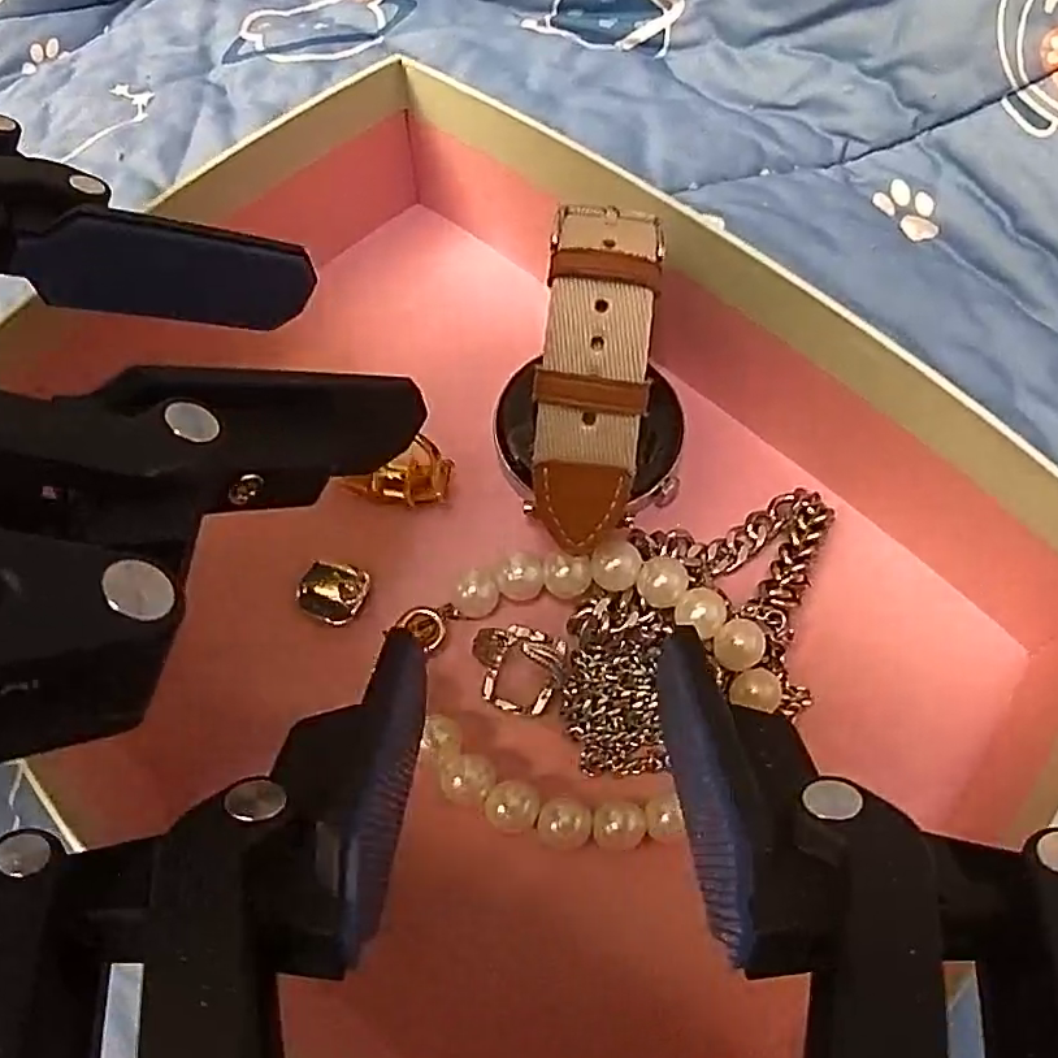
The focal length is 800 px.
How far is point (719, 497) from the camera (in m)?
0.166
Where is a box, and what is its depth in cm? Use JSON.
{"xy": [542, 1048], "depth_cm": 11.3}
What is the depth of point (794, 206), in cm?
20.5
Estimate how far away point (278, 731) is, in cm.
14.4
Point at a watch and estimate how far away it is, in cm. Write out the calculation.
Position in the image: (607, 256)
Edge pixels: (574, 552), (608, 208)
Apparent span = sqrt((608 - 574)**2 + (552 - 208)**2) = 346 px
Real span ~ 5.8 cm
Depth = focal length * real span / apparent span = 800 * 5.8 / 346 = 13.4 cm
